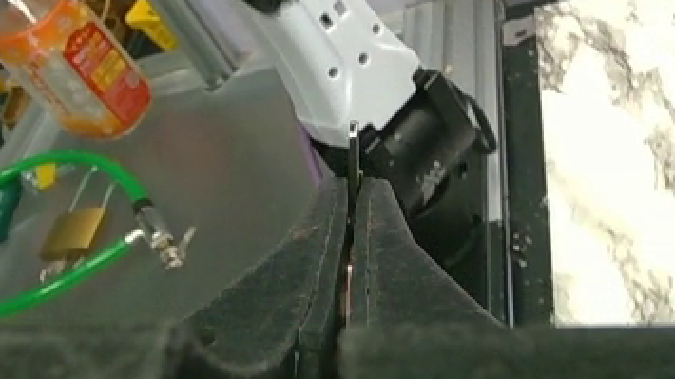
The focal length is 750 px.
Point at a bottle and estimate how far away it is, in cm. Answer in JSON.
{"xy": [52, 44], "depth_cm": 68.6}
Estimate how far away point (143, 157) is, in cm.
73.4
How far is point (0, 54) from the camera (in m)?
0.705
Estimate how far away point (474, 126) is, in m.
0.452
